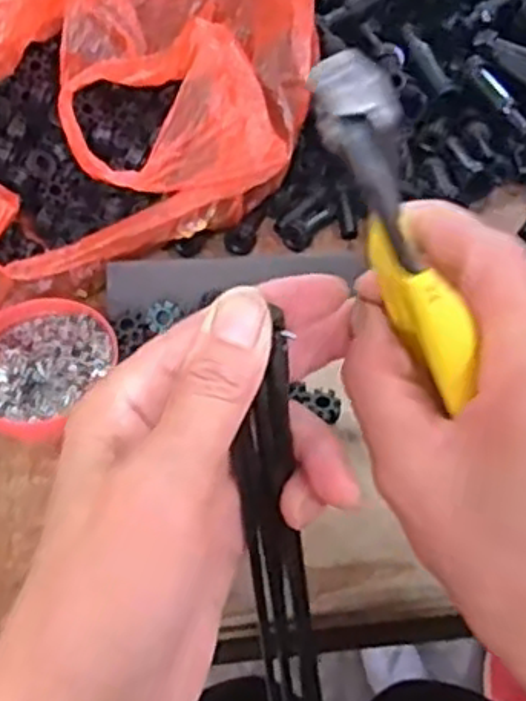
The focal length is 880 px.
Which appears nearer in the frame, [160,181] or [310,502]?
[310,502]

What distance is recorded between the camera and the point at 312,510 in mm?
267

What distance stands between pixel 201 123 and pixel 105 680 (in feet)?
1.081

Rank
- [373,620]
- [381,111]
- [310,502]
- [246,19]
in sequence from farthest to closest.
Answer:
[246,19] → [373,620] → [310,502] → [381,111]

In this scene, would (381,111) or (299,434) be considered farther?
(299,434)

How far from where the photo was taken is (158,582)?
215mm

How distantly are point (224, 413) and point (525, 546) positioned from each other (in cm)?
8.7

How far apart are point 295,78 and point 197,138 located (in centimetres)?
8.5

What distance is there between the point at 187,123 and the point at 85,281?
0.106 metres

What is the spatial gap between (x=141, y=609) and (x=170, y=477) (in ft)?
0.107

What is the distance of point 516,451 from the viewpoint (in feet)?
0.759

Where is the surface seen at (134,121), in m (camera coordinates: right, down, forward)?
(-0.082, -0.146, 0.556)

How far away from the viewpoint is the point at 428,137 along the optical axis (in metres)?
0.550

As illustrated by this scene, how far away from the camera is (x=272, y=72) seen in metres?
0.510

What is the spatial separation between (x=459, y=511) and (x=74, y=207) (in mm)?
354

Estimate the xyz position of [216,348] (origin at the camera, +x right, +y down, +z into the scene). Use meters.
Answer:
(-0.013, -0.001, 0.237)

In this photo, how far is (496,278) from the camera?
237 millimetres

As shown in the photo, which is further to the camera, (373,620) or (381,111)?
(373,620)

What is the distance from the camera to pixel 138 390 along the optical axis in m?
0.249

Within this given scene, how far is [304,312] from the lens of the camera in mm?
272

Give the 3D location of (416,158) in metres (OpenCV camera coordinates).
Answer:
(0.096, -0.121, 0.554)

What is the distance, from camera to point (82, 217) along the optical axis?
526 mm

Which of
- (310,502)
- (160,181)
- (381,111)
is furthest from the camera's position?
(160,181)
